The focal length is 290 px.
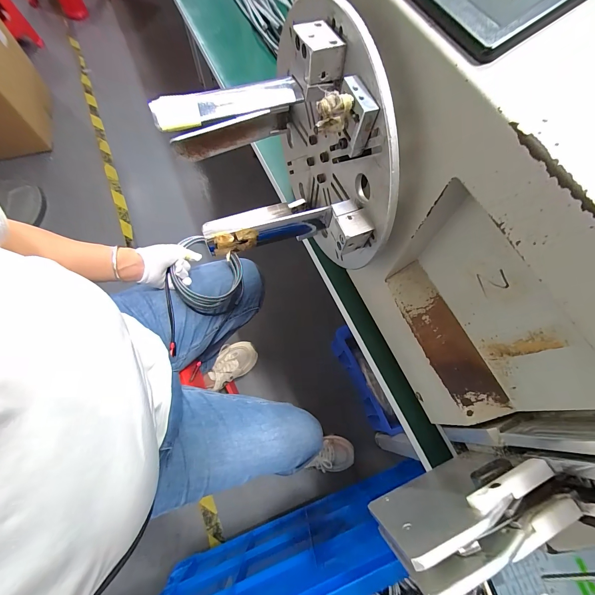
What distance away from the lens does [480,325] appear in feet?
0.790

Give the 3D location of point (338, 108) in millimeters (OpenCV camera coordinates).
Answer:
(25, -113, 176)

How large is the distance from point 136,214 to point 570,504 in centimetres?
195.2

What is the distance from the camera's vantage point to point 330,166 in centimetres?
26.5

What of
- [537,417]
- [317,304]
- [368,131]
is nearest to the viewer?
[368,131]

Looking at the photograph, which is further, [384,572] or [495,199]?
[384,572]

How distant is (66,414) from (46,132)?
5.901ft

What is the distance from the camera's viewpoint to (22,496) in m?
0.169

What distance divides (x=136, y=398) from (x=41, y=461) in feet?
0.262

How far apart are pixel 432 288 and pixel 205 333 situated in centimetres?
44.8

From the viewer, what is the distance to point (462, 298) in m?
0.250

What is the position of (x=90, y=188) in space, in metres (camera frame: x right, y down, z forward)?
(-1.021, -0.537, 1.454)

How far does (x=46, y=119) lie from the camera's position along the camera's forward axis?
4.597 ft

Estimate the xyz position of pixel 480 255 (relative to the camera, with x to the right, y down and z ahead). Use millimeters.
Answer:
(132, -31, 213)

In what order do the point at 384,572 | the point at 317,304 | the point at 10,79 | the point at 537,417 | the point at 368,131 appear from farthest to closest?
the point at 10,79
the point at 317,304
the point at 384,572
the point at 537,417
the point at 368,131

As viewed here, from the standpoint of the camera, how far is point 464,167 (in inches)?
6.53

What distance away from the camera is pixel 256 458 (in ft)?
1.671

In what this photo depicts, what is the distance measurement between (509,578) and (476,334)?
0.244 meters

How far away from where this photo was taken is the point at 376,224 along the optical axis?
22.2 cm

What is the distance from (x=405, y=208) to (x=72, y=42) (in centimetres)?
250.8

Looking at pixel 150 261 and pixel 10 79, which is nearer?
pixel 150 261

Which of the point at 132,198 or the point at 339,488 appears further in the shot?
the point at 132,198

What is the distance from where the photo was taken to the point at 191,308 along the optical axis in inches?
22.20
